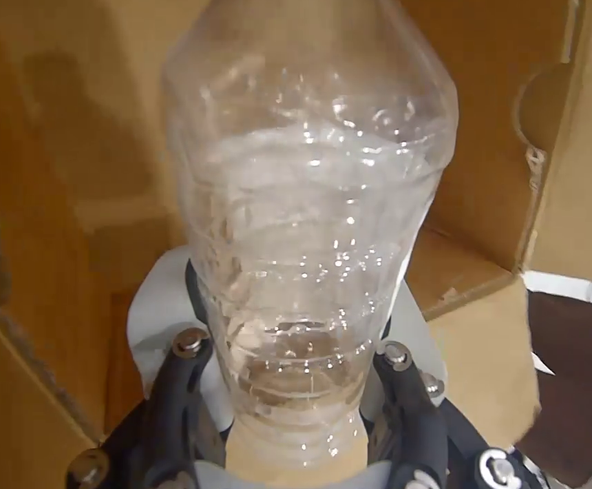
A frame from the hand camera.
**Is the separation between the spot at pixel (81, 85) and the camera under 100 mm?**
no

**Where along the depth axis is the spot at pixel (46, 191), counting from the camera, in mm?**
204 mm

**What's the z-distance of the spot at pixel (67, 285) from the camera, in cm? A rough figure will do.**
19 cm

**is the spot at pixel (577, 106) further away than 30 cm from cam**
no

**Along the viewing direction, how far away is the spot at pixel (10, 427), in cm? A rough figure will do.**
11 cm

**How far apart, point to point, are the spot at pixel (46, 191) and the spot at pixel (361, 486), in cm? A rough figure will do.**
24 cm

